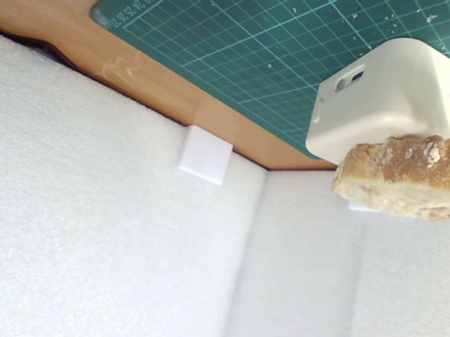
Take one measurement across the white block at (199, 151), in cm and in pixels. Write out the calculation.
True span ≈ 7.8 cm
Edge pixels: (183, 145), (227, 164)
Span in the image = √((227 - 183)² + (164 - 145)²) = 48 px
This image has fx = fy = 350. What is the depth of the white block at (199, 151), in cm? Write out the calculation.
Distance from the camera = focal length · true span / span in the image = 350 · 7.8 / 48 = 56.9 cm
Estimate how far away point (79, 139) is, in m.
0.43
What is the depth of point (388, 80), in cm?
23.4
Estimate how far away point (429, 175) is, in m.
0.21
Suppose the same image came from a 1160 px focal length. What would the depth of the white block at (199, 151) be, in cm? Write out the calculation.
Distance from the camera = focal length · true span / span in the image = 1160 · 7.8 / 48 = 188.5 cm
